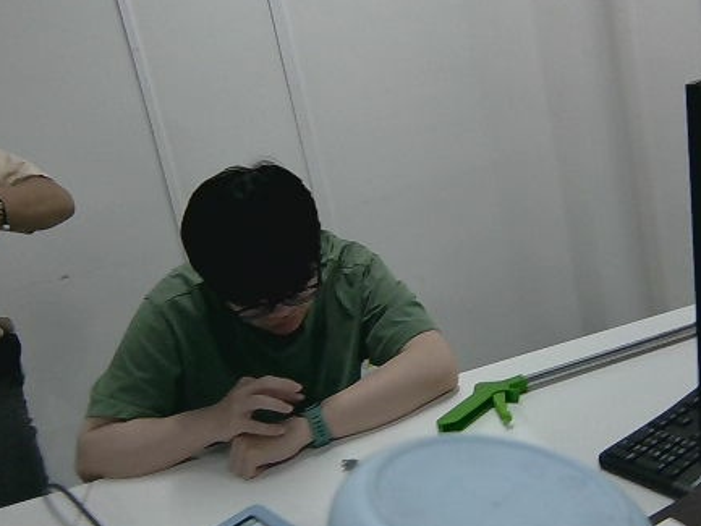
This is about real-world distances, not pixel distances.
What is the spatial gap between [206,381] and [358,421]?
0.279 meters

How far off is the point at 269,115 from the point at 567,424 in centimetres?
155.2

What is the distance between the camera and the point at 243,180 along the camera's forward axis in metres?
1.079

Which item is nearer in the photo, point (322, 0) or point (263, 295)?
point (263, 295)

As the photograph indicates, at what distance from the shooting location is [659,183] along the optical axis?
82.28 inches

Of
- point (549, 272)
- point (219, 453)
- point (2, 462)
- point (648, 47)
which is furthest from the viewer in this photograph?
point (549, 272)

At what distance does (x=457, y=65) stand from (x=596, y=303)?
92.4 cm

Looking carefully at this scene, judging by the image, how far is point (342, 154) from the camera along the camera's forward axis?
235.0 cm

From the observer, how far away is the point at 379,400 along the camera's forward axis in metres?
1.108

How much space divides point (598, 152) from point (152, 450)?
1571 mm

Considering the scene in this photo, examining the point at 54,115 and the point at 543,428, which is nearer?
the point at 543,428

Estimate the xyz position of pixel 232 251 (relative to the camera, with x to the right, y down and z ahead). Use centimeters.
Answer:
(-16.3, -1.6, 105.2)

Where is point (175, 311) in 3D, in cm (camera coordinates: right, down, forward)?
(-27.6, 7.7, 121.3)

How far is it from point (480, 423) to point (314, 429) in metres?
0.235

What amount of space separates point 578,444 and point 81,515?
68.4 centimetres

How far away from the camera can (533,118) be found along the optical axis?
243.8 centimetres

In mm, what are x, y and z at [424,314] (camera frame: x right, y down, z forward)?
(124, 86, 1240)

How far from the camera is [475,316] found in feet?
8.353

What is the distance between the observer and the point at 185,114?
7.368 ft

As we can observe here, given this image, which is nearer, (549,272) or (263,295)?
(263,295)

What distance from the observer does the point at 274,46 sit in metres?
2.251

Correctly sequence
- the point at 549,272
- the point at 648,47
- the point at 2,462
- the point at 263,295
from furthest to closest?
the point at 549,272
the point at 648,47
the point at 2,462
the point at 263,295

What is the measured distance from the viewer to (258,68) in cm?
225.6
